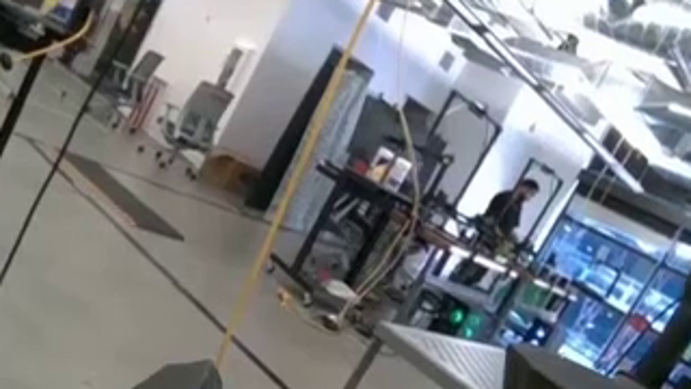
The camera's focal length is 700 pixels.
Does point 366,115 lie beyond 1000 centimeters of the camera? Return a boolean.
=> false
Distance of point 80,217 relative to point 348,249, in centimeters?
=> 179.4 centimeters
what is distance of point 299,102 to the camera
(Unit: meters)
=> 5.531 meters
